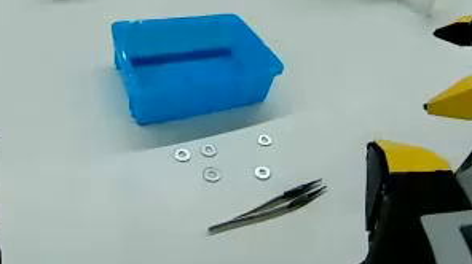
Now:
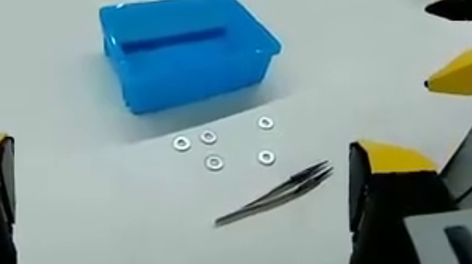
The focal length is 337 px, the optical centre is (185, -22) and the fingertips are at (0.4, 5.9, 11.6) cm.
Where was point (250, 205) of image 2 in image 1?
[243, 216]
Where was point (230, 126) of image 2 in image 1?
[230, 141]
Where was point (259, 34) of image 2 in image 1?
[264, 54]
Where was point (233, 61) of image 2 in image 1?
[237, 79]
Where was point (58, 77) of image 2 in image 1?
[68, 86]
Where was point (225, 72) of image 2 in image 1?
[229, 89]
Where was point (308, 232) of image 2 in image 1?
[298, 245]
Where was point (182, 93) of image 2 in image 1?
[186, 107]
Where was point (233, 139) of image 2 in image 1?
[232, 153]
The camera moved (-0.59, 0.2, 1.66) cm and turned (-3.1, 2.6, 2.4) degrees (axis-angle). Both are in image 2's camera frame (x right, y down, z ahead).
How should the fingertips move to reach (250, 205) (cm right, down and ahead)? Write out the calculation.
Match in image 1: (243, 216)
Lens distortion: too large to triangulate
Depth by eye ≈ 22.2 cm
Right of the camera ≈ 5.2 cm
Down from the camera ≈ 18.3 cm
From the fingertips = (right, down, depth) - fingertips = (5.2, 18.3, 22.2) - (0.4, 5.9, 11.6) = (4.8, 12.4, 10.6) cm
Would the fingertips close on that exact spot? no
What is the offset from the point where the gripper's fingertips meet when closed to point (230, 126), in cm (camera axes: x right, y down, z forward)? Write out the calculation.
Match in image 1: (230, 141)
Lens distortion: too large to triangulate
Depth by eye ≈ 30.0 cm
Right of the camera ≈ 4.3 cm
Down from the camera ≈ 14.3 cm
From the fingertips = (right, down, depth) - fingertips = (4.3, 14.3, 30.0) - (0.4, 5.9, 11.6) = (3.9, 8.4, 18.4) cm
Would the fingertips close on that exact spot? no
